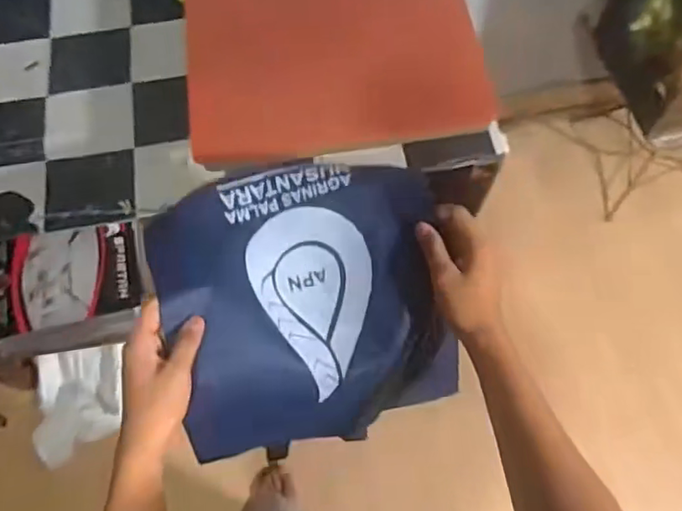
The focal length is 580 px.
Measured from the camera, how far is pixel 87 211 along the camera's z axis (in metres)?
0.877

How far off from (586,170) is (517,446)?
1510 mm

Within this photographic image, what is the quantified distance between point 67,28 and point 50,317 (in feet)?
1.903

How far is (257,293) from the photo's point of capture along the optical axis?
0.563 metres

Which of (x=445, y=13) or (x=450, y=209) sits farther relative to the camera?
(x=445, y=13)

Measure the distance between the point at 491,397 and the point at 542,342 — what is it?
1455mm

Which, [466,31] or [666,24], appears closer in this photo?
[466,31]

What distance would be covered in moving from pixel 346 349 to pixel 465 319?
0.124 meters

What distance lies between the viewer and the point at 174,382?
496 millimetres

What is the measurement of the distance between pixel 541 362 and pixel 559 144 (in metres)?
0.705

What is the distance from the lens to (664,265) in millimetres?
1635

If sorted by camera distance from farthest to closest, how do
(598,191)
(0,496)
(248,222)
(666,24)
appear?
(598,191) > (0,496) > (666,24) > (248,222)

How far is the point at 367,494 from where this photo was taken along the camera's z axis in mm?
1483

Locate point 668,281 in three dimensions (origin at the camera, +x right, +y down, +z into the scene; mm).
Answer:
(919, 72, 1626)

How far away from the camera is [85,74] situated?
99.5cm

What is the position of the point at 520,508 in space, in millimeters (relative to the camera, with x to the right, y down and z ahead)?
(151, 213, 486)

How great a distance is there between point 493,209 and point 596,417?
73.1 centimetres

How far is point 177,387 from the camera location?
0.497 m

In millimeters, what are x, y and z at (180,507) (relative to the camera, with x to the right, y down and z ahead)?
(-327, 514, 1184)

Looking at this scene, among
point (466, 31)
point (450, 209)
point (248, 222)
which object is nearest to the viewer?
point (450, 209)

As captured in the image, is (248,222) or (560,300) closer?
(248,222)

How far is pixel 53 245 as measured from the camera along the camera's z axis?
1.258 metres

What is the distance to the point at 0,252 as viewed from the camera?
4.217 feet
